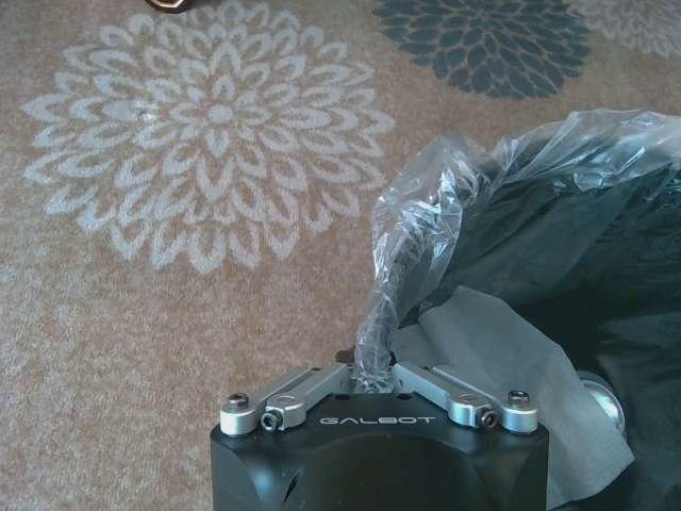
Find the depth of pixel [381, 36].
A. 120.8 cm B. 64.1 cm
B. 64.1 cm
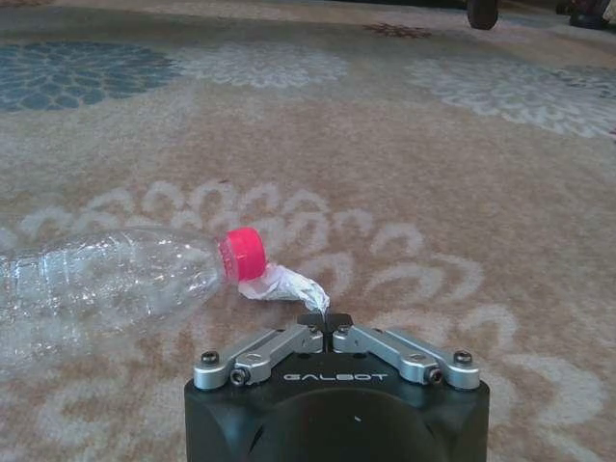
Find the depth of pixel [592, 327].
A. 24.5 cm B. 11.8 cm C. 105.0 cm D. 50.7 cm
A. 24.5 cm
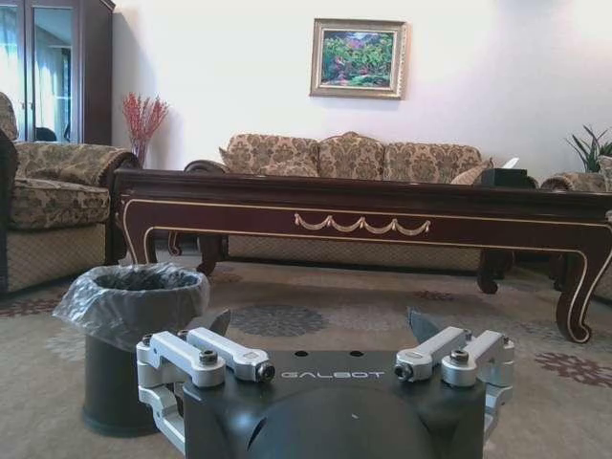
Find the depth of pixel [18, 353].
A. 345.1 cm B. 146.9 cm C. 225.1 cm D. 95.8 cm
D. 95.8 cm
